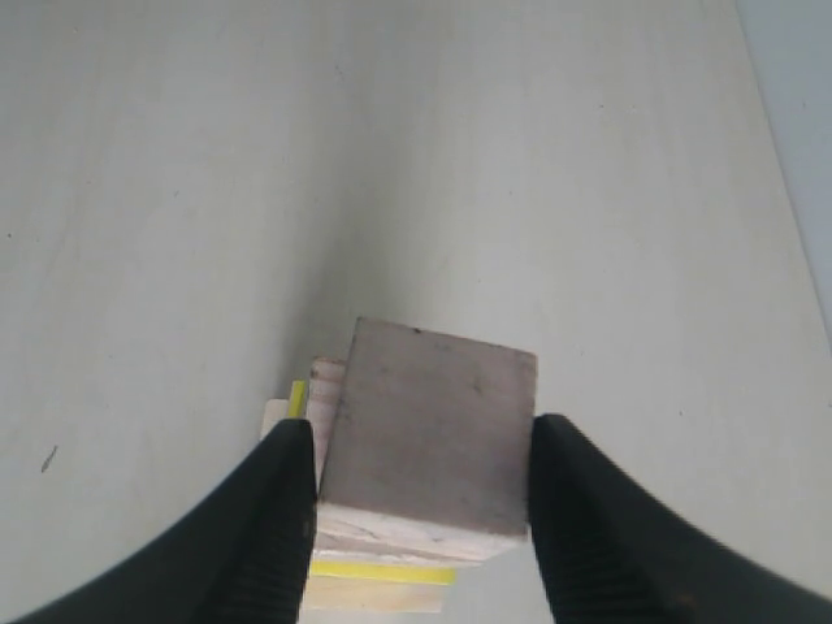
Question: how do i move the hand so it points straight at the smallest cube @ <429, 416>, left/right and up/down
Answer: Right: 0.001m and up: 0.009m

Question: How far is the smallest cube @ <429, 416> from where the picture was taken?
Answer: 0.119m

